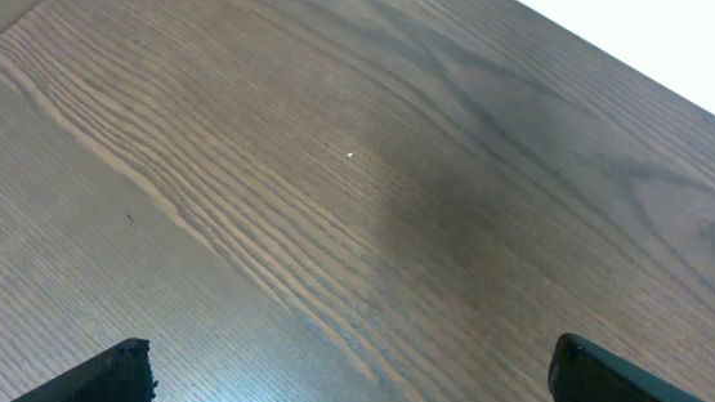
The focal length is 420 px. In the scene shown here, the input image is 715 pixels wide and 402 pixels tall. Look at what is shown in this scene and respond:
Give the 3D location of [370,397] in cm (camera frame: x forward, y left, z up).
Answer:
(29.6, -0.9, -14.1)

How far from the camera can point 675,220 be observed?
344mm

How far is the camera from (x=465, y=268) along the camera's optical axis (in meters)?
0.326

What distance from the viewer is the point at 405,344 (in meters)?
0.307

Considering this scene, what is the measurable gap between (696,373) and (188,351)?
37.3 cm

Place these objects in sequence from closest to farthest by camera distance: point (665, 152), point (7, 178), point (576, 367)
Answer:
point (576, 367) → point (7, 178) → point (665, 152)

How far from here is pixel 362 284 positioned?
0.319 metres

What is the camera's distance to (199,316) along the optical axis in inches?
12.12

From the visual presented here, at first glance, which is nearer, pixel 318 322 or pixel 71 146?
pixel 318 322

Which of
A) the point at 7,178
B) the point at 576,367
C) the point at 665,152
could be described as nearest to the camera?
the point at 576,367

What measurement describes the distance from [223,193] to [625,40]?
38.3cm

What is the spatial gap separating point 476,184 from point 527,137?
2.54 inches

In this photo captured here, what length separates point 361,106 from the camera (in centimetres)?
36.5

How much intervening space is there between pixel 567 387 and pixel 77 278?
343 mm

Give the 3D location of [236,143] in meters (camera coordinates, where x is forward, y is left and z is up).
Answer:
(0.350, 0.102, 0.048)

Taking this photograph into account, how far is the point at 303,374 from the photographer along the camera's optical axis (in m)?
0.299

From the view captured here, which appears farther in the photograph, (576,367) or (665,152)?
(665,152)

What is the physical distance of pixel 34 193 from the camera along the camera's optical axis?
1.085ft

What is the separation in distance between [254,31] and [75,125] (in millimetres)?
177

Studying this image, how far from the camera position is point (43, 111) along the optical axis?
1.157 feet

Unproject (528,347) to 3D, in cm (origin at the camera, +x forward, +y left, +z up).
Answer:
(31.0, -12.7, -10.8)

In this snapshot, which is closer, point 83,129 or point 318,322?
point 318,322

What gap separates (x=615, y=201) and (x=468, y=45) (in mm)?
184
